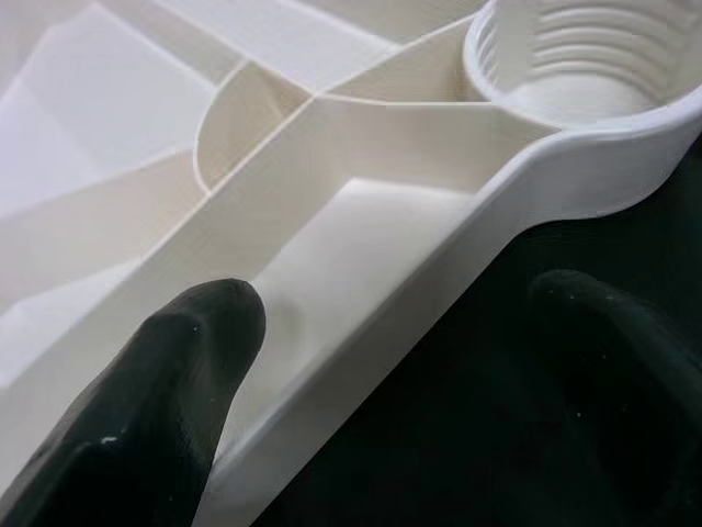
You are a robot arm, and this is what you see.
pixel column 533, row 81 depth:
14.2 cm
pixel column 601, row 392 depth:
7.5 cm
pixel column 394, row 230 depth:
13.3 cm
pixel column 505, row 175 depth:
9.4 cm
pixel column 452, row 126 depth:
11.3 cm
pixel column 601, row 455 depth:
7.4 cm
